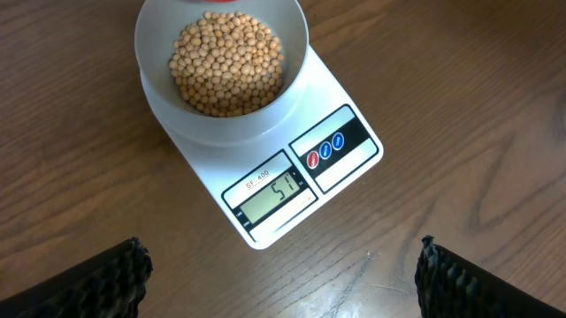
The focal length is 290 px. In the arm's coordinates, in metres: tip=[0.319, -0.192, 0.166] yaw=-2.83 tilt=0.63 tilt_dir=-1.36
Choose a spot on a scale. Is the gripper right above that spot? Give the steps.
Scale: at (271, 177)
Spot straight below the gripper: (270, 229)
Gap right in the picture ~ 0.001 m
Gap up in the picture ~ 0.044 m
Picture right, in the arm's axes = (cos(yaw), sin(yaw)) = (cos(-2.83), sin(-2.83)) = (-0.952, -0.307)
Picture up, in the arm's axes = (-sin(yaw), cos(yaw)) = (0.307, -0.952)
Move = gap right * picture right + gap up * picture up = 0.001 * (-0.952, -0.307) + 0.044 * (0.307, -0.952) = (0.013, -0.042) m
Target = tip + move = (0.319, -0.192) + (0.013, -0.042) = (0.332, -0.234) m
Length of the move = sqrt(0.013**2 + (-0.042)**2) = 0.044 m
Lined up (within 0.02 m)? 0.044 >= 0.02, so no
